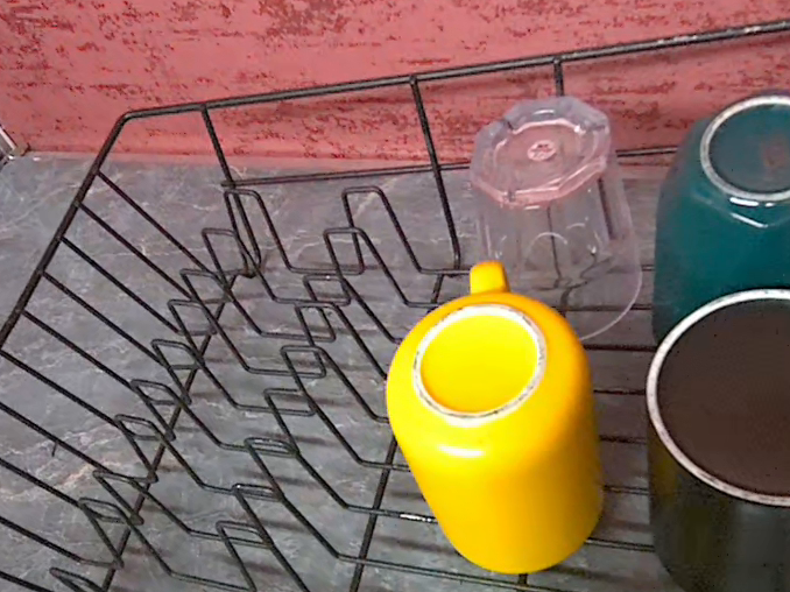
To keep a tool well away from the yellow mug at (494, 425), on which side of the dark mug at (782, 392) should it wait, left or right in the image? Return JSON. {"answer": "right"}
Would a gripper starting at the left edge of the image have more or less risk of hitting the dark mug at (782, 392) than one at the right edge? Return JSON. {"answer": "less"}
